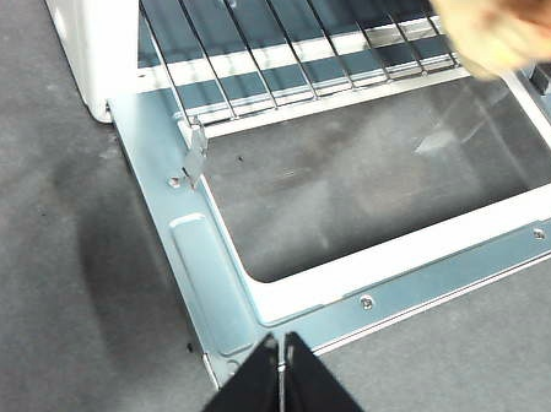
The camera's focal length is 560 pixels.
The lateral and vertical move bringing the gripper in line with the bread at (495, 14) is 101 mm right and 68 mm up.
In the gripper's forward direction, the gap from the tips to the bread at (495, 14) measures 182 mm.
